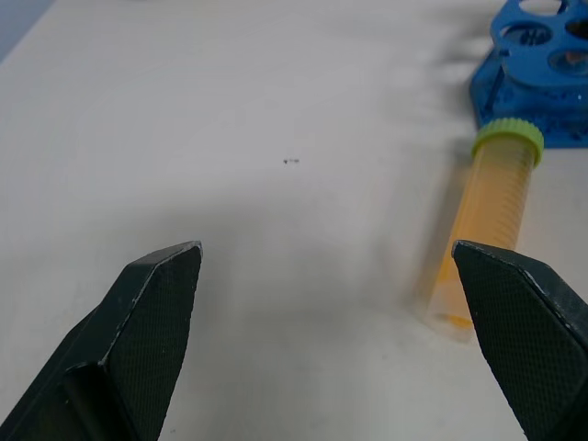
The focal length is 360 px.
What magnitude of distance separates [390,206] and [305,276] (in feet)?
0.212

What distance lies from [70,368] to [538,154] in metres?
0.215

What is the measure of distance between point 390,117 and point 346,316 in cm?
14.8

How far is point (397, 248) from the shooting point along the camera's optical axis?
0.627 feet

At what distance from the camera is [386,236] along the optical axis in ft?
0.643

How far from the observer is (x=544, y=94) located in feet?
0.652

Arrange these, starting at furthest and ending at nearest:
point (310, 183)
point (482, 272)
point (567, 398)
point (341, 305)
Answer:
point (310, 183) → point (341, 305) → point (482, 272) → point (567, 398)

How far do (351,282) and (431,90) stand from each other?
166mm

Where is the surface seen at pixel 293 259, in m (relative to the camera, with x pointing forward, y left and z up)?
(0.192, 0.001, -0.020)

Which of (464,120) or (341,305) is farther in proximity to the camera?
(464,120)

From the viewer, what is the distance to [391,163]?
227 mm

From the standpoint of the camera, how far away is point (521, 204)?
17.2 cm

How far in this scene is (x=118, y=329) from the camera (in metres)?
0.060

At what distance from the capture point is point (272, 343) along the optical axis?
16.2 cm

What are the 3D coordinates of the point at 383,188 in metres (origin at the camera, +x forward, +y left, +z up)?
(0.215, -0.052, 0.019)

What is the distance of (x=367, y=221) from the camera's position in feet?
0.665

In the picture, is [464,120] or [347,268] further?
[464,120]

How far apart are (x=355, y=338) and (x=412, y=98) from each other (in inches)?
7.09

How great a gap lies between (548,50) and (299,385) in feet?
0.716

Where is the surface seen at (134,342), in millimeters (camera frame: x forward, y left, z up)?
(64, 28, -21)

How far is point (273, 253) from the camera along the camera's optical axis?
0.641ft

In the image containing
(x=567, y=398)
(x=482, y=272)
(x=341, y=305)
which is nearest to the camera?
(x=567, y=398)

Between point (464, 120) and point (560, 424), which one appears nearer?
point (560, 424)
